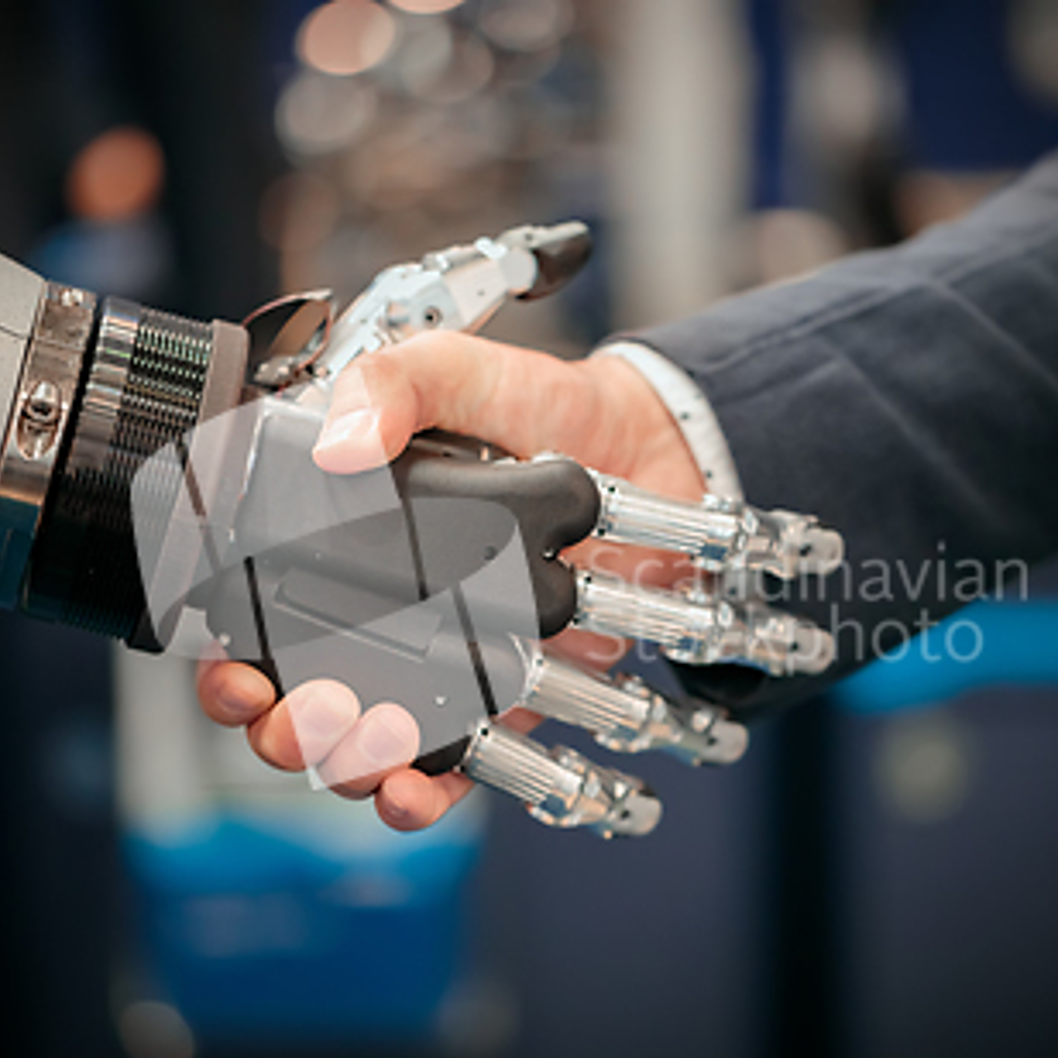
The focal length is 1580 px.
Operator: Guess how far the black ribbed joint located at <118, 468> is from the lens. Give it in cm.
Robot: 43.9
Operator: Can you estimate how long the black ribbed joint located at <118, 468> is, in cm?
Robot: 9.0
